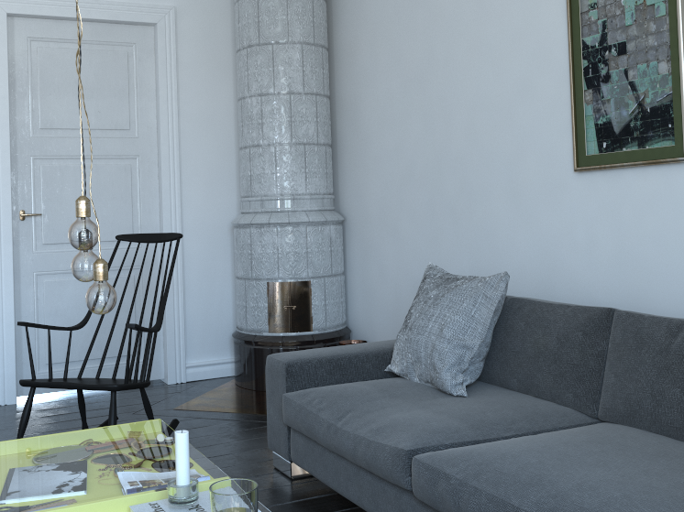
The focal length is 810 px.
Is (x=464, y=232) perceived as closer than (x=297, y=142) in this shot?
Yes

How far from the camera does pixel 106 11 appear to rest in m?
4.96

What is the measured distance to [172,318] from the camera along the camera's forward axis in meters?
5.25

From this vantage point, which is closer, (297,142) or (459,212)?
(459,212)

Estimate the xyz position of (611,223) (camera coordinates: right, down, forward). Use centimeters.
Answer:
(107, -13, 325)

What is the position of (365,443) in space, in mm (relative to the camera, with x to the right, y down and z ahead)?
(74, 608, 2689)

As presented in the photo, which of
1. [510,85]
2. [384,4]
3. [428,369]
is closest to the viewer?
[428,369]

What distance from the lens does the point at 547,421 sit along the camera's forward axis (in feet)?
9.05

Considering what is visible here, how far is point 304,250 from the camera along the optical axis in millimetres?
4929

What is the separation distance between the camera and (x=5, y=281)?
15.6ft

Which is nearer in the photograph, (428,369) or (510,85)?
(428,369)

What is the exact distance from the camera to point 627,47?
10.2 feet

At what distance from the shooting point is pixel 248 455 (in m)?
3.70

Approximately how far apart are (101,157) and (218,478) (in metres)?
5.84

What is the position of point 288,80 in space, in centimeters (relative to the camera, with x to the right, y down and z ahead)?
(-33, -109, 491)

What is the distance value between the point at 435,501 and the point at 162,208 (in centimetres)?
335

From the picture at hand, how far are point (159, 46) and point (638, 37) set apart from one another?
3153 mm

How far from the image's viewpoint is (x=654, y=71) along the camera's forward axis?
301 cm

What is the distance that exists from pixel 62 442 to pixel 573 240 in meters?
6.68

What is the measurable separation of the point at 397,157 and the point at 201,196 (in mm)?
1446

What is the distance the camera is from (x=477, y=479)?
87.1 inches

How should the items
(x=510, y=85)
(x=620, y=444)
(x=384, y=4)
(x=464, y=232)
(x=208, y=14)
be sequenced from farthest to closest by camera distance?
(x=208, y=14)
(x=384, y=4)
(x=464, y=232)
(x=510, y=85)
(x=620, y=444)

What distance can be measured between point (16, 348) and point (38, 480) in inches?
158
